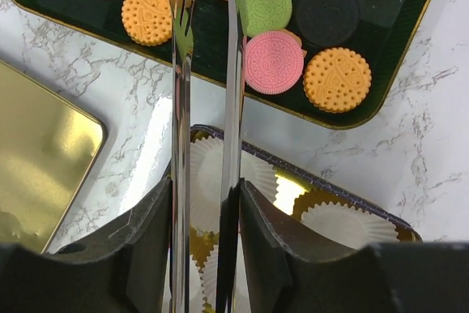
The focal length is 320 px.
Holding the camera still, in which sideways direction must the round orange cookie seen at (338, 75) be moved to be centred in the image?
left
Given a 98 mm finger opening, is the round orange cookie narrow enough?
yes
